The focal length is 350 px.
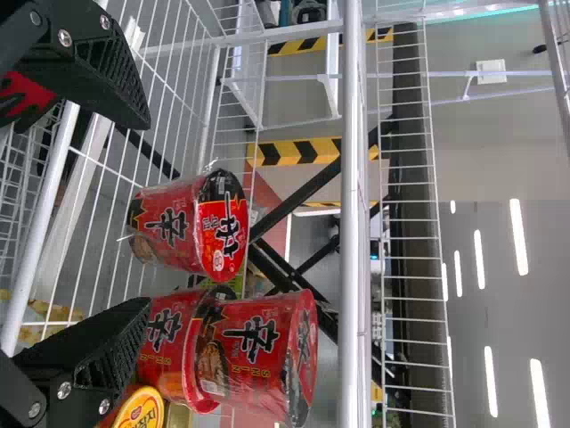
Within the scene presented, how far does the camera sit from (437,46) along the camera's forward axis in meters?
1.68

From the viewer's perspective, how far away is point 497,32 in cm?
161.6

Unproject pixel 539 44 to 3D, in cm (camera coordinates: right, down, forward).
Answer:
(110.7, -74.4, 154.0)

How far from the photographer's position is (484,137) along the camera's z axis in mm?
1478

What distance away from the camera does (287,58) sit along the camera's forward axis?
193.6cm

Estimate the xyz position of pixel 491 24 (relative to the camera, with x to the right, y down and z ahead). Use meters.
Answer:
(0.954, -0.887, 1.641)

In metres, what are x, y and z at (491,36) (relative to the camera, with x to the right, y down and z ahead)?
(0.941, -0.821, 1.619)

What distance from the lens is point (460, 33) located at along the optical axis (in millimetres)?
1670

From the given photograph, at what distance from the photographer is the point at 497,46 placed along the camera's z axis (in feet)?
5.22

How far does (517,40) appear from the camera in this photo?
5.158ft

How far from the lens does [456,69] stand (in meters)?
1.61

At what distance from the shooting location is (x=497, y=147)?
1.50 m
